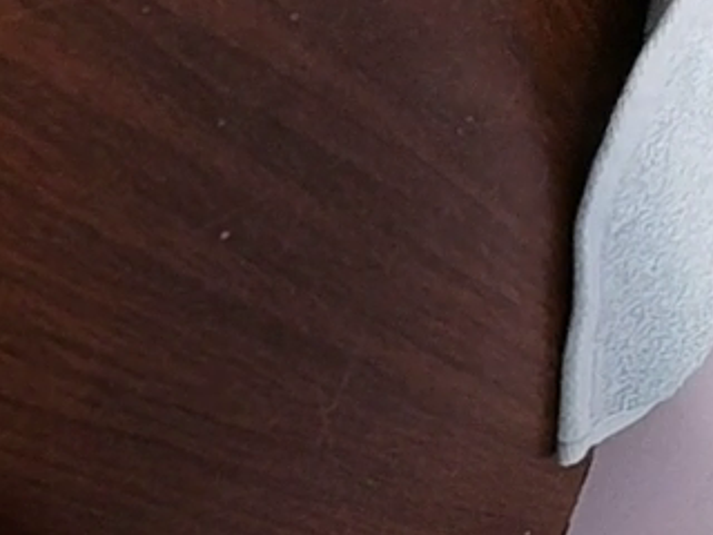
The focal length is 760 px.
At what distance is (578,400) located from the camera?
191mm

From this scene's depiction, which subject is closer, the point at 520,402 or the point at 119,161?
the point at 119,161

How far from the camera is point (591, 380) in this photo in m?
0.196

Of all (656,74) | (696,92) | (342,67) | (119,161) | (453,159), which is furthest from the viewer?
(696,92)

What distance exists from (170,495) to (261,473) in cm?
1.8

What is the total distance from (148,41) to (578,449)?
154 mm

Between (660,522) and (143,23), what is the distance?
0.831ft

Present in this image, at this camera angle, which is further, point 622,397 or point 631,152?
point 622,397

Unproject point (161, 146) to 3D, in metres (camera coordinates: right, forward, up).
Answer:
(-0.026, 0.099, 0.016)

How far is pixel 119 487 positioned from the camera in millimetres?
100

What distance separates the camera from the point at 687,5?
0.162 m

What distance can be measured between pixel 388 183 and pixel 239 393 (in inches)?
1.80

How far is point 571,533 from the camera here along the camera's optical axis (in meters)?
0.278

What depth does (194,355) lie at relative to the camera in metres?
0.108

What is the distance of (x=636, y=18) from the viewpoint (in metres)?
0.202

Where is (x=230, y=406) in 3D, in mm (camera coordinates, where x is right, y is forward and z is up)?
(-19, 113, -21)

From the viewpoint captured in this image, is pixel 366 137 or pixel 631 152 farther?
pixel 631 152

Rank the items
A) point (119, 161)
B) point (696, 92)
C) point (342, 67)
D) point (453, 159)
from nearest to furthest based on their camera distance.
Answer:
point (119, 161) < point (342, 67) < point (453, 159) < point (696, 92)

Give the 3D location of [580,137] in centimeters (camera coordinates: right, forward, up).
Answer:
(5.6, 18.4, 3.3)

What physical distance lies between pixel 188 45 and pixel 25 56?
0.024m

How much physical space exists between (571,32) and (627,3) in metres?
0.036

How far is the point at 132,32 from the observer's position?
0.306ft

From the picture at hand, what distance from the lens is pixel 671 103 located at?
197mm
